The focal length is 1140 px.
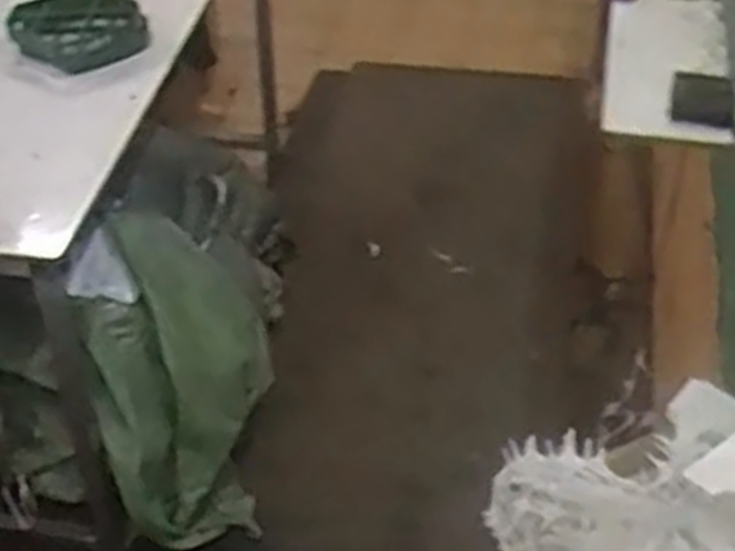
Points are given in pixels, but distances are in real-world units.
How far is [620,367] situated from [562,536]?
1288 mm

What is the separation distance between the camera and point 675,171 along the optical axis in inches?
84.97

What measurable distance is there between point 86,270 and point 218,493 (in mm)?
448

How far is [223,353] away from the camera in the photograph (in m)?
1.98

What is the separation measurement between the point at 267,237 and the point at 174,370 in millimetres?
437

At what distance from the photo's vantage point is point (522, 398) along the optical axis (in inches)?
93.42

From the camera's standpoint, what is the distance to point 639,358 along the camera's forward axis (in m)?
2.38

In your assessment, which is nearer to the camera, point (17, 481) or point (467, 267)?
point (17, 481)

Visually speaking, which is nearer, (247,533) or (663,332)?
(247,533)

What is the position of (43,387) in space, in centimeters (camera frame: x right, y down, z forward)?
(-54.6, 18.9, 190.4)

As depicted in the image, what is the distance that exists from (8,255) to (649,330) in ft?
4.53

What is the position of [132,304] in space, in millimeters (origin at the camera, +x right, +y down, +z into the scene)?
(-391, 48, 1887)

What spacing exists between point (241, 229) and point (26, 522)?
0.67 m

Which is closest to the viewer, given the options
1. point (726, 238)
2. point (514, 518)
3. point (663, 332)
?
point (514, 518)

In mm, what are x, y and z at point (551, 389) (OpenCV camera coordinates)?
(382, 236, 2390)

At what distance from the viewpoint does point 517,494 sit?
4.069 ft

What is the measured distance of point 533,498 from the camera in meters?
1.23

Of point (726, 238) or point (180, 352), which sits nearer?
point (726, 238)

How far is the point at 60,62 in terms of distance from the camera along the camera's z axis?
1929 millimetres

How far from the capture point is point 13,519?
199.2cm

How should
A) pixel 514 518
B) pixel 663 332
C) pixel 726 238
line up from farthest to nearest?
pixel 663 332, pixel 726 238, pixel 514 518

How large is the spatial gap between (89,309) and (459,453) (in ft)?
2.84

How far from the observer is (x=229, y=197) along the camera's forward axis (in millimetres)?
2062
